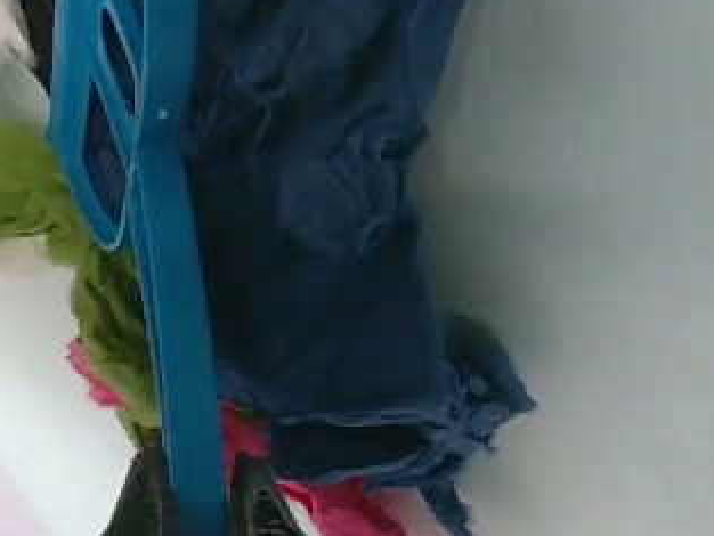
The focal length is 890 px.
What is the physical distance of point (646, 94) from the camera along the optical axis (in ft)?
0.356

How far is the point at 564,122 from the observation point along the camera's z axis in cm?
11.8

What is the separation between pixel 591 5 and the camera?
107 millimetres

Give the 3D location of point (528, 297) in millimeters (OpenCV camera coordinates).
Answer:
(25, 5, 138)

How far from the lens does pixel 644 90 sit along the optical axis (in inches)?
4.26

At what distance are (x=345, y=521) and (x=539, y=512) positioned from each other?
3.6cm

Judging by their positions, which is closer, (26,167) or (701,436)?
(701,436)

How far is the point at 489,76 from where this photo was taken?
4.75 inches

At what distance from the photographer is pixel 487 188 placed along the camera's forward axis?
0.131 m

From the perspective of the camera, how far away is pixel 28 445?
1.409ft

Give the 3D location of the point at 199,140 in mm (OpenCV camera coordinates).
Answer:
(-23, -19, 131)

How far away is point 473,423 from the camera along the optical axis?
15.1 cm

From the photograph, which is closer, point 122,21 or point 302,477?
point 122,21

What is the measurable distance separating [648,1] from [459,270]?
5.3 centimetres

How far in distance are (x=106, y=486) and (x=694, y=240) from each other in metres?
0.301
